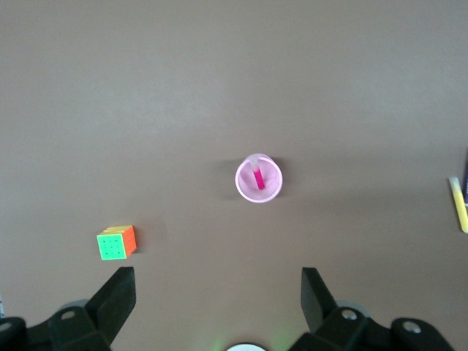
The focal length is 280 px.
pointing at the pink marker at pixel (x=254, y=160): required horizontal and vertical move
Answer in a sentence.

The move is 4.5 centimeters right and 6.3 centimeters up.

What forward distance along the gripper's axis separates the fingertips from the pink marker at pixel (x=254, y=160)? Tell me briefly.

Around 39.5 centimeters forward.

Which way is the pink cup at pixel (x=256, y=195) from the fingertips, left or right, and how far? Tell me briefly.

5.2 centimeters right, roughly.

